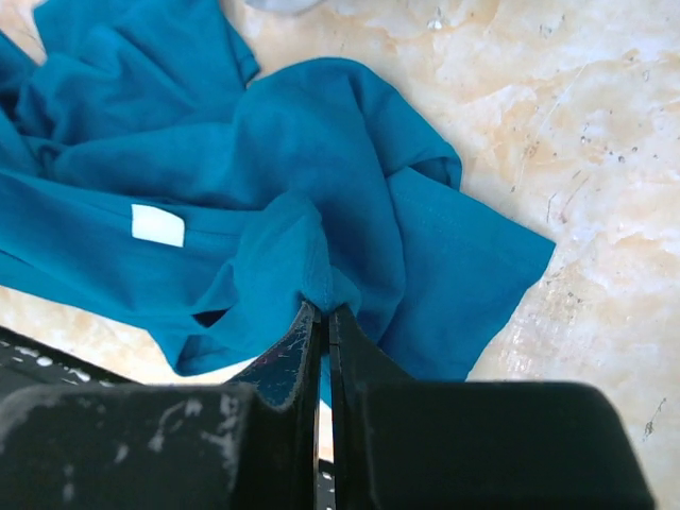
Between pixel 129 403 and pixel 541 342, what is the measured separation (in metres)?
0.234

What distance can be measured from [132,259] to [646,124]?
0.903 feet

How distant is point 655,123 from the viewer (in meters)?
0.209

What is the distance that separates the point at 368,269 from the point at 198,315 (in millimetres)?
95

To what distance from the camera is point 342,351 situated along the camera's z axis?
9.9 cm

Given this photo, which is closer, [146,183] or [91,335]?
[146,183]

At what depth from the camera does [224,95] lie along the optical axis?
24.5 cm

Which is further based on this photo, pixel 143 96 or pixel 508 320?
pixel 143 96

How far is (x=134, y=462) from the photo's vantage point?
3.0 cm

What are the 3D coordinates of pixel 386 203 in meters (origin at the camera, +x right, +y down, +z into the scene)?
(0.023, -0.027, 0.208)

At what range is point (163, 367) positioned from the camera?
11.04 inches

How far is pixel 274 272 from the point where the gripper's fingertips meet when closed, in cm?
3.2

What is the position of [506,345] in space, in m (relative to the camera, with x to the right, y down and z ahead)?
(0.092, 0.048, 0.230)

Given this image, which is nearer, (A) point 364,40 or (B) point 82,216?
(B) point 82,216

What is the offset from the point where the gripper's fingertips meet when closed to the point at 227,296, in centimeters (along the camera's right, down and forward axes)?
(-5.4, 0.0, 6.5)

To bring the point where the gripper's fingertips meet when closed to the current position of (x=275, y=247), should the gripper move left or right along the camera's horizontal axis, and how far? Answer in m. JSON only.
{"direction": "left", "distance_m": 0.022}

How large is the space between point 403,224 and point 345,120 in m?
0.061

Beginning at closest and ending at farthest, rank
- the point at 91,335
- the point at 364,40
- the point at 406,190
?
the point at 406,190, the point at 364,40, the point at 91,335

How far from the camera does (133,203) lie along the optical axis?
0.211 metres

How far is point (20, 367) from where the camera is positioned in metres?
0.306

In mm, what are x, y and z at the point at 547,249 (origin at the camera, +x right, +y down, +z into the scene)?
(109, -5, 217)

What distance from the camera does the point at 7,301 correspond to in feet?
1.011

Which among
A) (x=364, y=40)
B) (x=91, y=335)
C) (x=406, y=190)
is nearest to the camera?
(x=406, y=190)

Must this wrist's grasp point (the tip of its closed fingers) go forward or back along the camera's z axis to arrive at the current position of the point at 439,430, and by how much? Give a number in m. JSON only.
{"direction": "back", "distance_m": 0.117}

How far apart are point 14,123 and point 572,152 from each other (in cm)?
32.5

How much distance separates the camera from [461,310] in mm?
224

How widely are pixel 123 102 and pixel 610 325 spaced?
30.3 cm
